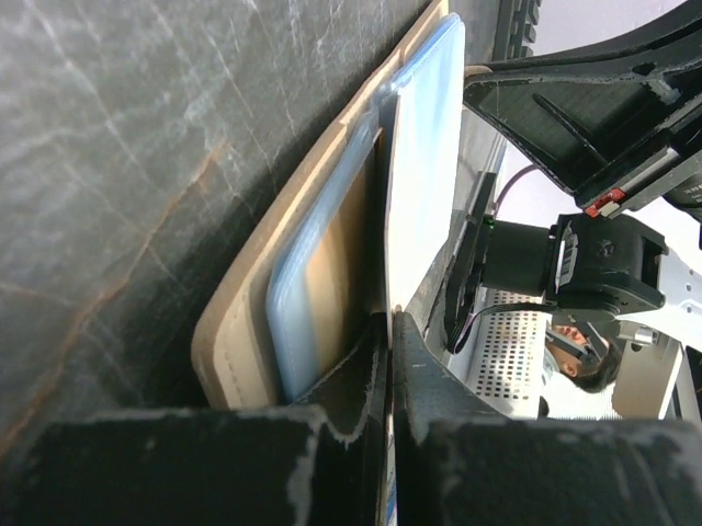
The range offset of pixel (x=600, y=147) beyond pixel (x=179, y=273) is sixteen centimetres.
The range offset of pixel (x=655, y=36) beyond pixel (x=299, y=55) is eleven centimetres.
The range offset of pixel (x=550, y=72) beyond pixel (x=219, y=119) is fourteen centimetres.
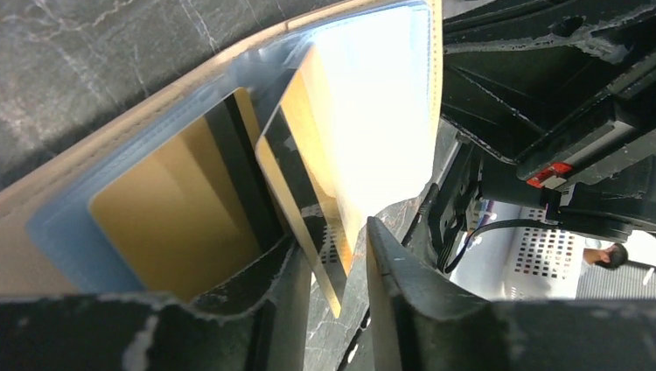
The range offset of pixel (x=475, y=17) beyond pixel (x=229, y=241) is three centimetres.
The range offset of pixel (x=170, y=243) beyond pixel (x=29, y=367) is seven centimetres.
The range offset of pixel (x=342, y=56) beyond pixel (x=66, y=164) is five centimetres.
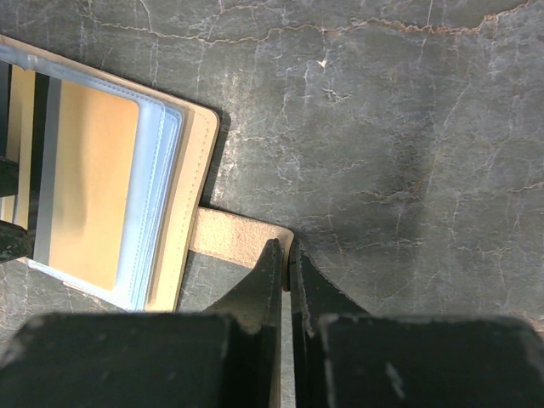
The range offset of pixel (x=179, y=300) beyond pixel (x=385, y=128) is four centimetres.
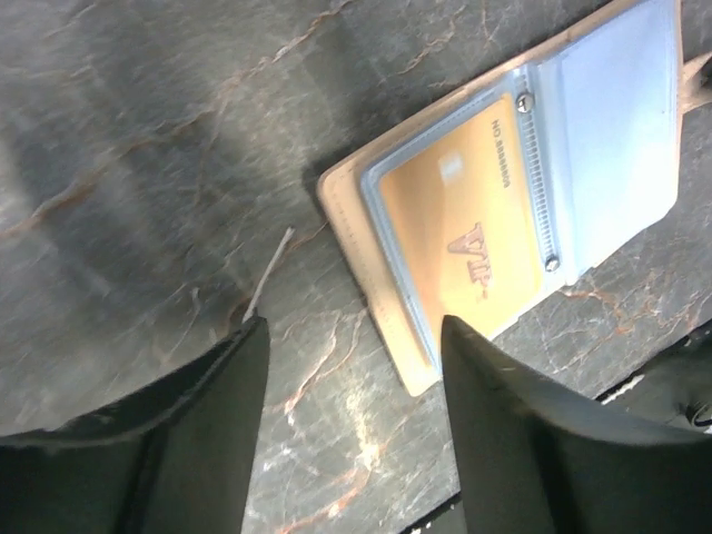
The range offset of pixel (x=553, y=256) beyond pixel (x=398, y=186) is five centimetres.
